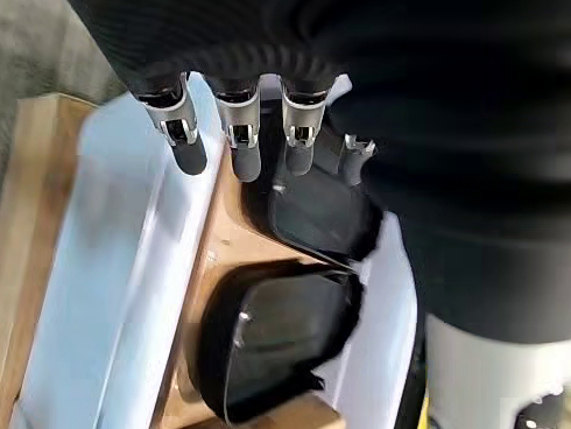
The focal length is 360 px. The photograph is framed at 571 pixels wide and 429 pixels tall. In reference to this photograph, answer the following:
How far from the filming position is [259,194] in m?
0.299

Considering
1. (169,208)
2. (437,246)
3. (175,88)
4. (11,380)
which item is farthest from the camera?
(11,380)

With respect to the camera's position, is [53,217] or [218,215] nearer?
[218,215]

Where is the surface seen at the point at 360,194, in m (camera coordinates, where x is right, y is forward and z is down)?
(0.097, 0.486, -0.025)

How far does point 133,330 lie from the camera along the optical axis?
0.618ft

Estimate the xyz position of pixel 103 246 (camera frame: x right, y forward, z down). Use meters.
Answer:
(-0.170, 0.329, 0.030)

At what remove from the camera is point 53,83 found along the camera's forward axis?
1.906ft

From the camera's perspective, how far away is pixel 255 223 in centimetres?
31.2

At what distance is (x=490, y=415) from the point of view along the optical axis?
0.066 metres

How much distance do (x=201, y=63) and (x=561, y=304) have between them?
0.085m

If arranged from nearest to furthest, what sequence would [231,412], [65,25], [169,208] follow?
[169,208], [231,412], [65,25]

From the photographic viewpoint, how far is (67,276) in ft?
1.219

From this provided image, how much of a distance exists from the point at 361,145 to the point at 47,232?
0.410 meters

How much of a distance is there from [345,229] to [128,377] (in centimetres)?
32.3

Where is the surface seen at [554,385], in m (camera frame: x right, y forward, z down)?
(0.045, 0.061, 0.029)

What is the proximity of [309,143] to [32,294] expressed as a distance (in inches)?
15.97

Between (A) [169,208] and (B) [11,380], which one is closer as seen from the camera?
(A) [169,208]

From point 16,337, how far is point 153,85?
43.3 centimetres

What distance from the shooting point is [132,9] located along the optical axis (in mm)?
73

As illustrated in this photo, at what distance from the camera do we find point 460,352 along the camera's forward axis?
0.065 meters

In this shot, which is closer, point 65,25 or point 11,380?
point 11,380

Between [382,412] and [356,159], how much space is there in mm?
429

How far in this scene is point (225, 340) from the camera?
272mm
